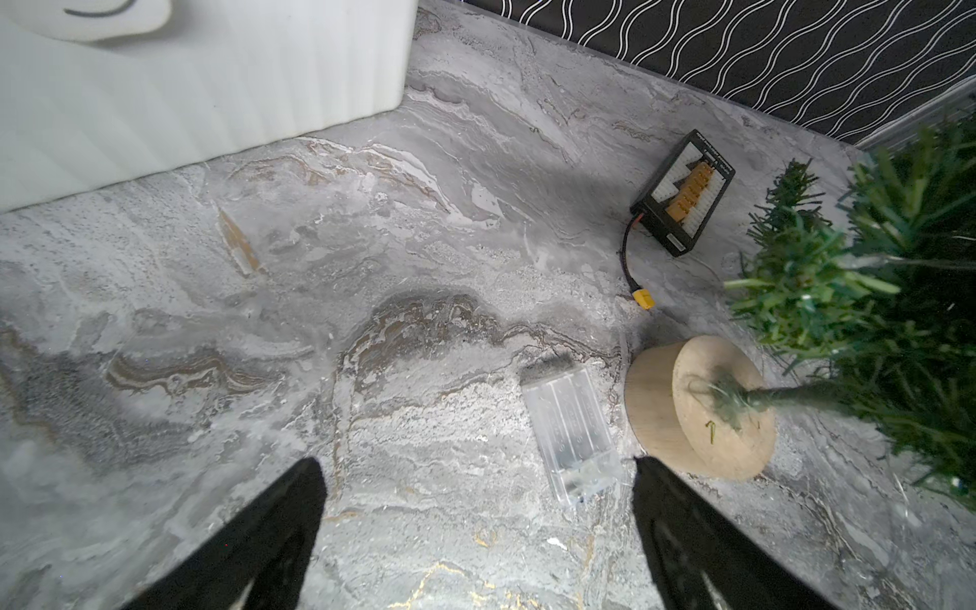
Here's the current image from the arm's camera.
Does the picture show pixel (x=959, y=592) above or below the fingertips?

below

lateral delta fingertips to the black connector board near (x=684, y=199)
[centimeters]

right: 20.8

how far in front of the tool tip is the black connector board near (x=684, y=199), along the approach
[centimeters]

28.7

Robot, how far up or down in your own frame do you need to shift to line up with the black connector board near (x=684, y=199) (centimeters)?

up: 0.7

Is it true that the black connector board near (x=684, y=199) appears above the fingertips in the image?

yes

